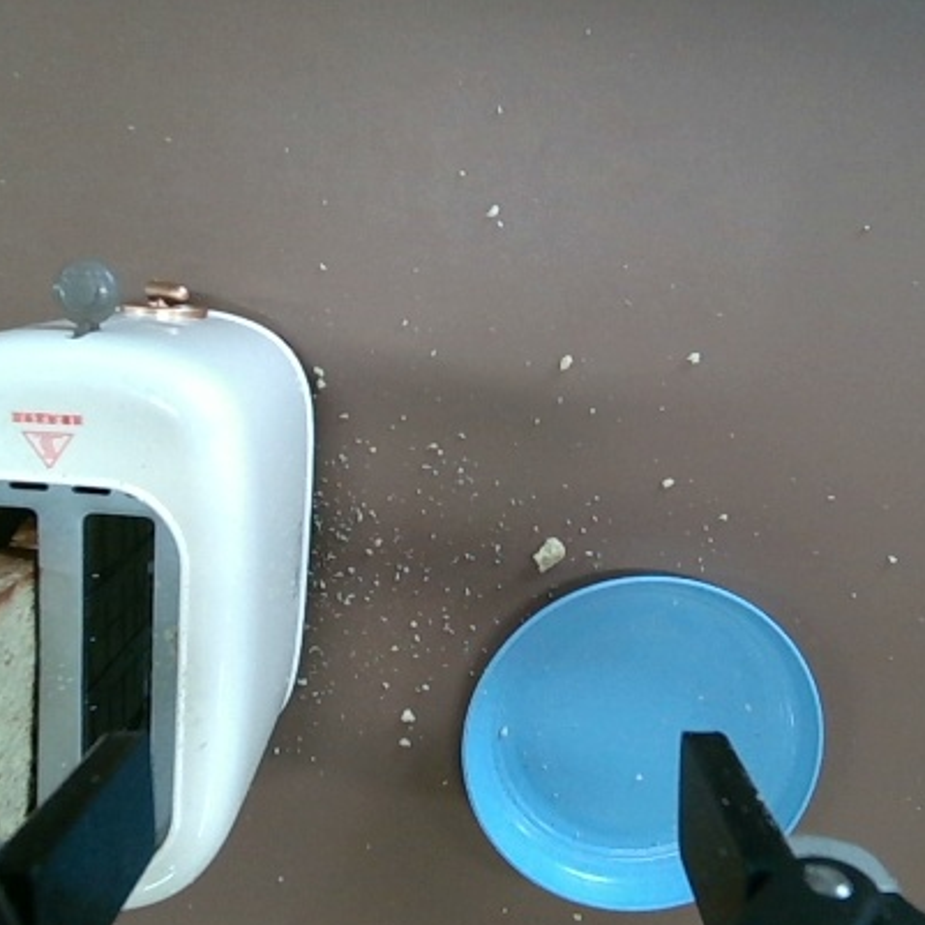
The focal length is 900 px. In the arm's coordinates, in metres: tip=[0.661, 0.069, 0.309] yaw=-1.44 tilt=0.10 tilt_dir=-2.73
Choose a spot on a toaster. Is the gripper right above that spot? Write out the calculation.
Toaster: pixel (227, 474)
Going straight down, the gripper lands at: (440, 421)
Error right in the picture ≈ -0.074 m
Error up in the picture ≈ 0.013 m (measured parallel to the ground, though from here the point appears below the landing spot)
Picture right, in the arm's axes = (cos(yaw), sin(yaw)) = (cos(-1.44), sin(-1.44)) = (0.130, -0.991)
Picture up, in the arm's axes = (-sin(yaw), cos(yaw)) = (0.991, 0.130)
Move = error right × picture right + error up × picture up = -0.074 × (0.130, -0.991) + 0.013 × (0.991, 0.130) = (0.003, 0.075) m
Target = tip + move = (0.661, 0.069) + (0.003, 0.075) = (0.664, 0.144) m
Distance to move = √(0.003² + 0.075²) = 0.075 m
Lined up (within 0.02 m)? 0.075 ≥ 0.02, so no
